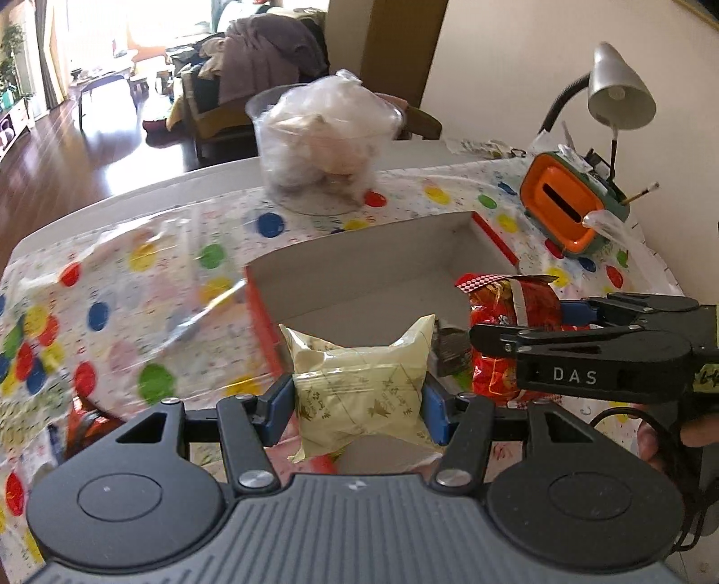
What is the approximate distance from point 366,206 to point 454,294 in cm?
20.2

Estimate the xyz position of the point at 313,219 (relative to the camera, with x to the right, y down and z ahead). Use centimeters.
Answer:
(-6.5, -12.1, 49.1)

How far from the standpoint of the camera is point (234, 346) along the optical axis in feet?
1.16

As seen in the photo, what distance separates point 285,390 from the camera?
12.5 cm

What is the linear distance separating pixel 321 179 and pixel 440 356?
0.31m

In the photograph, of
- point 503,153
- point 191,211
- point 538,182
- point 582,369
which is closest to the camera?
point 582,369

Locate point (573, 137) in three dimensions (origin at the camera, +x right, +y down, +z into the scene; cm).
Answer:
(58.7, -44.0, 69.6)

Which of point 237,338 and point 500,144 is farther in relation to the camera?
point 500,144

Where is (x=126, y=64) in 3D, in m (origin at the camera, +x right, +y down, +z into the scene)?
(-2.167, -2.225, 2.008)

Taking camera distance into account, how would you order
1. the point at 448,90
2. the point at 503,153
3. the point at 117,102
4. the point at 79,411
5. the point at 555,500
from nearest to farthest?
the point at 555,500 → the point at 79,411 → the point at 503,153 → the point at 448,90 → the point at 117,102

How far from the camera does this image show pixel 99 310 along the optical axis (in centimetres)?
34.3

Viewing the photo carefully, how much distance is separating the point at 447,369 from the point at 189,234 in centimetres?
38.9

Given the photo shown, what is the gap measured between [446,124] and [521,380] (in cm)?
122.1

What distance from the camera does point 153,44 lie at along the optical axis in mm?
2589

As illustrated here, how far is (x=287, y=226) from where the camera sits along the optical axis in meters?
0.47

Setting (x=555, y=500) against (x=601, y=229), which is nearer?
(x=555, y=500)

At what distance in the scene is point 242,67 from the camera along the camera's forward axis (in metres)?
1.36

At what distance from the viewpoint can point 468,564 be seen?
37 mm

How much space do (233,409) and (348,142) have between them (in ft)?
1.29

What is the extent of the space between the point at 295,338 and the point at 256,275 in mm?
169

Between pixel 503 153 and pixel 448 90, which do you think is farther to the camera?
pixel 448 90

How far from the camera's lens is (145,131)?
6.399 feet

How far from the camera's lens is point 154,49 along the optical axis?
2615 mm
